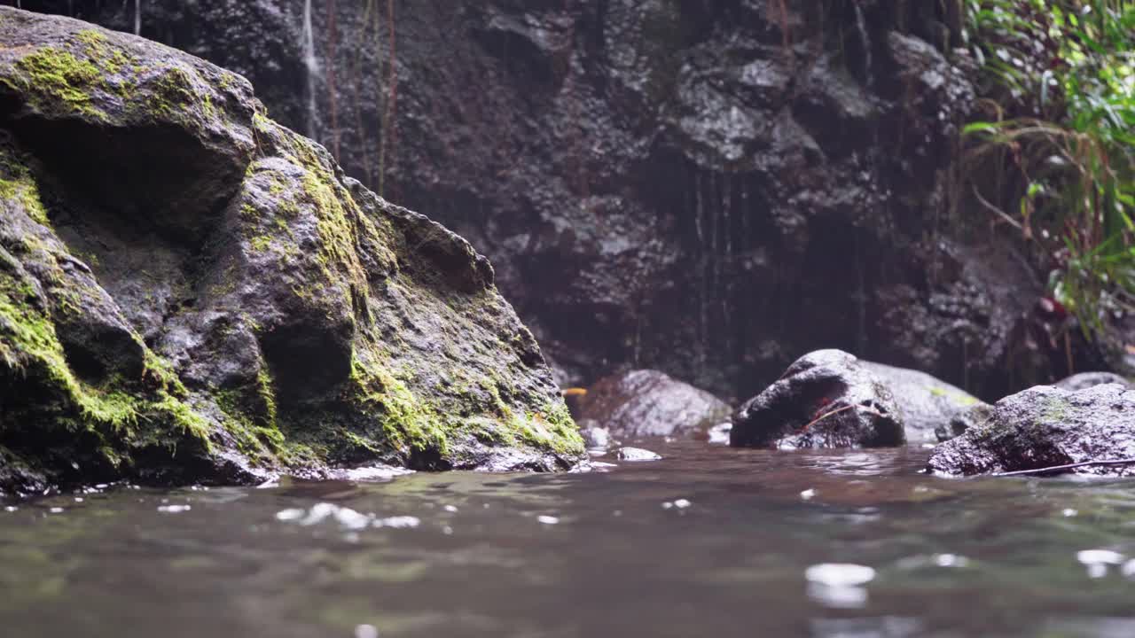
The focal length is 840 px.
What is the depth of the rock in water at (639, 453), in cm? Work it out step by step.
Edges: (616, 454), (662, 457)
Actual size ≈ 26.2 cm
Size in pixels = √((662 − 616)² + (457 − 454)²) = 46 px
Distance from the camera = focal length × actual size ÷ size in pixels = 840 × 26.2 ÷ 46 = 478.4 cm
